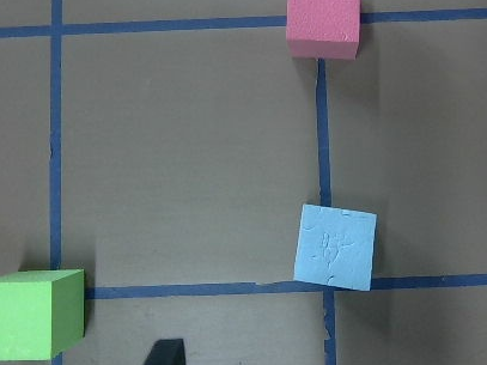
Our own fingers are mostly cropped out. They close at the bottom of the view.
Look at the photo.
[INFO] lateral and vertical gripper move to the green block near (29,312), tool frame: Left: 22.9 centimeters / down: 9.8 centimeters.
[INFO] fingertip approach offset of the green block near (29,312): 25.6 centimeters.
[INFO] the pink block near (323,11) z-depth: 44.4 centimeters.
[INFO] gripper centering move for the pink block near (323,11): Left: 0.3 centimeters / up: 13.5 centimeters.
